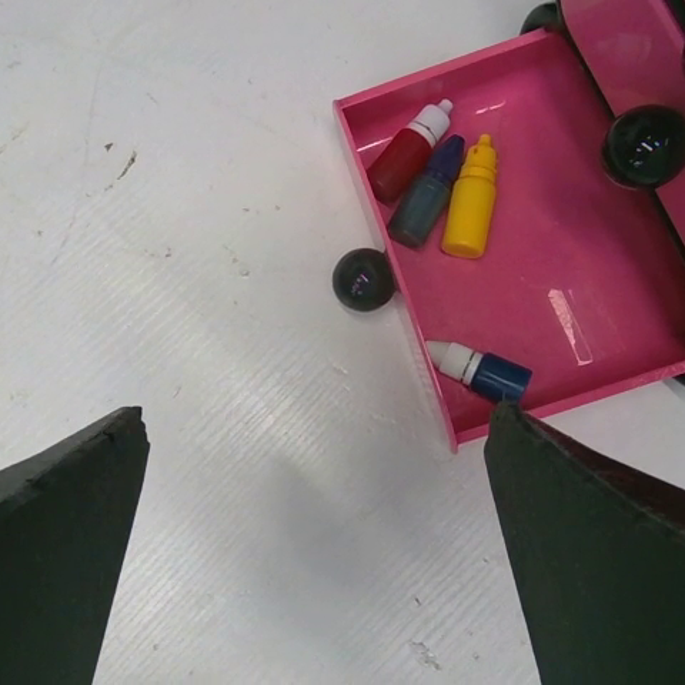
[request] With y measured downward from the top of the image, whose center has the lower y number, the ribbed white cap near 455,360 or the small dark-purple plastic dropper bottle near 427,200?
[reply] the small dark-purple plastic dropper bottle
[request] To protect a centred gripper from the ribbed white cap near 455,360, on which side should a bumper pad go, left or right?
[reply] right
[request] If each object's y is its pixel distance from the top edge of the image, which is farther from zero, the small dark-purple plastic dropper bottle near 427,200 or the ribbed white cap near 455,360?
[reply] the ribbed white cap
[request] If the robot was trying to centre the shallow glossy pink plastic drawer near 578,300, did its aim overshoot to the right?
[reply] no
